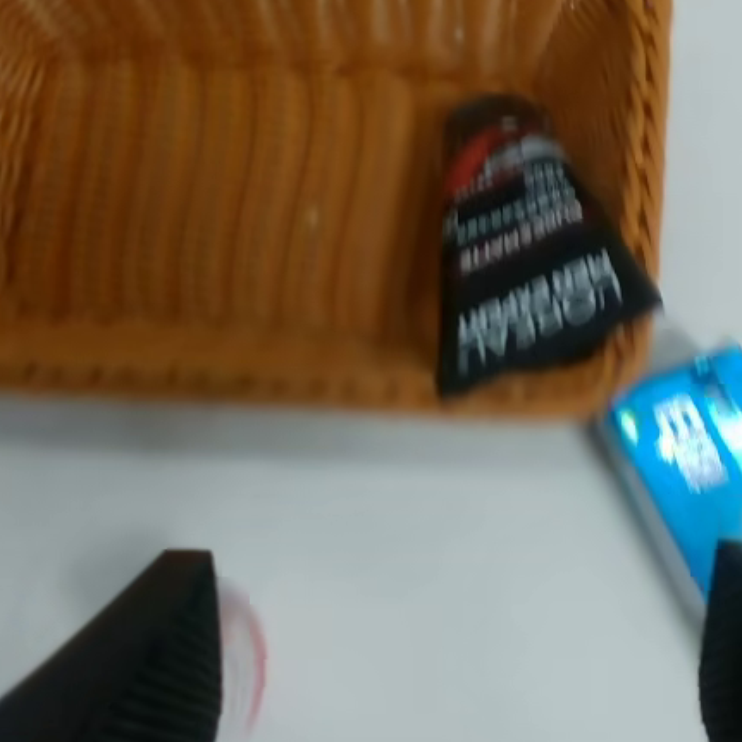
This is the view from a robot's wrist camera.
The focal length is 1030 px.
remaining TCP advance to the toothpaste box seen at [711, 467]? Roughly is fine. 9 inches.
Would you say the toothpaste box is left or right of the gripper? Right.
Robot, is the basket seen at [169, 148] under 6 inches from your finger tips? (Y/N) N.
